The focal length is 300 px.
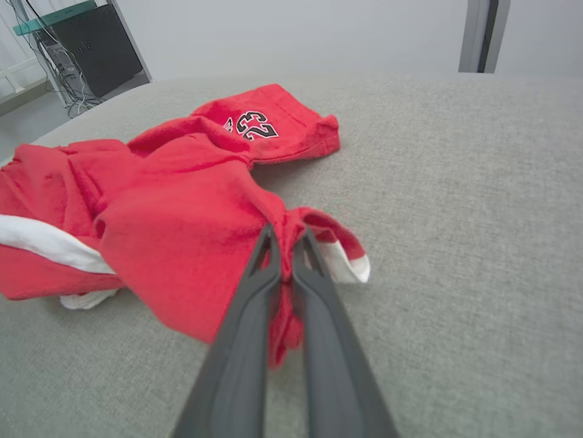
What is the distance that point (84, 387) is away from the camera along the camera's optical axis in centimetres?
14.9

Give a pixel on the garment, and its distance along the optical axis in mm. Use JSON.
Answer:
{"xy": [169, 200], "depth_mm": 146}

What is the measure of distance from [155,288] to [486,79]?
356mm

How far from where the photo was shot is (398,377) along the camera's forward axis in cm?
12.0

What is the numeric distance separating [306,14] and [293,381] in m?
0.72

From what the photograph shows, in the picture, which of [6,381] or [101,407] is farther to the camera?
[6,381]

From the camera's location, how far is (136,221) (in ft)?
0.46

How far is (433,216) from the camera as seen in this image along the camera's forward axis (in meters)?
0.17

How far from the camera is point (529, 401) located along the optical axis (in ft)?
0.35

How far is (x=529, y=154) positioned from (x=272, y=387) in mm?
213

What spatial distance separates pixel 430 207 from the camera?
0.17 meters

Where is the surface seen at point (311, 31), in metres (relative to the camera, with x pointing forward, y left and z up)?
(0.650, -0.045, 0.420)

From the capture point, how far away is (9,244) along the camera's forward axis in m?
0.16

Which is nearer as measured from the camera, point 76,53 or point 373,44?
point 373,44

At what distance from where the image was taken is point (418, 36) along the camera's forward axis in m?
0.56

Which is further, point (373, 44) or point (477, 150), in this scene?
point (373, 44)

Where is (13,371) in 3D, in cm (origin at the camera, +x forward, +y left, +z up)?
(16.5, 16.4, -9.0)

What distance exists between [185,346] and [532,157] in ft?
0.79
